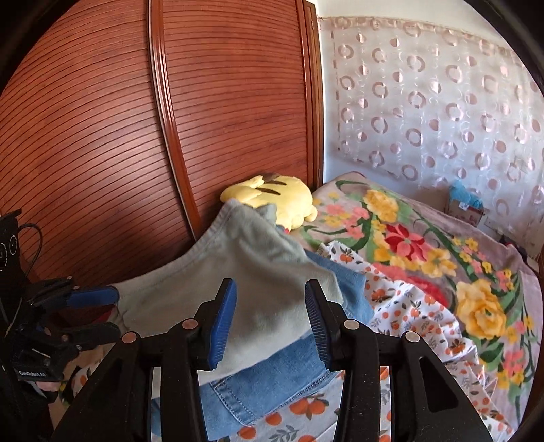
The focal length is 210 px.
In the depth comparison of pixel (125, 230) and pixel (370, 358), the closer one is pixel (370, 358).
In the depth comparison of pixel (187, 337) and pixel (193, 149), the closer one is pixel (187, 337).
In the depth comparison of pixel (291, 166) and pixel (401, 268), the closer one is pixel (401, 268).
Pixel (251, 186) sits 735 millimetres from the camera.
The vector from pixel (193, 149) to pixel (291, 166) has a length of 509 millimetres.
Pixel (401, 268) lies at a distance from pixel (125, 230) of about 972 millimetres.
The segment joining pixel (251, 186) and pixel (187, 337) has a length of 695 millimetres.
